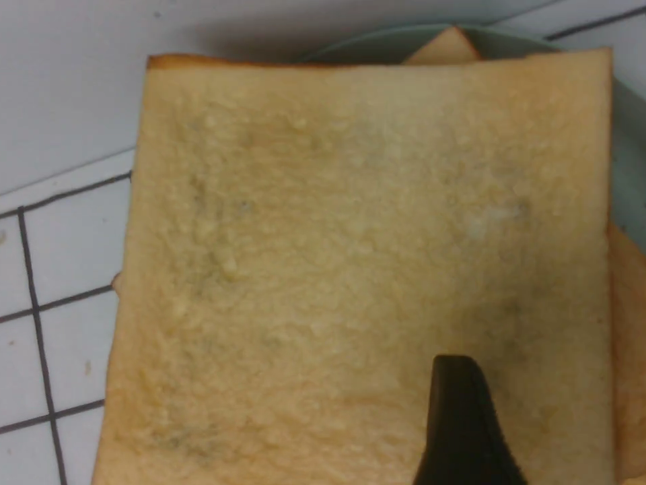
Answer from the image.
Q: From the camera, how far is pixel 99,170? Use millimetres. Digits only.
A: 244
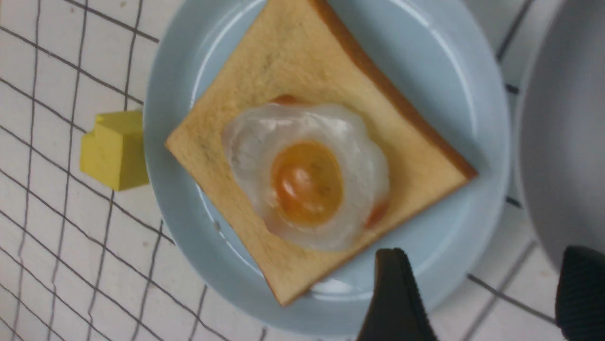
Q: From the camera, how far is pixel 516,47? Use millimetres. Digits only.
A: 168
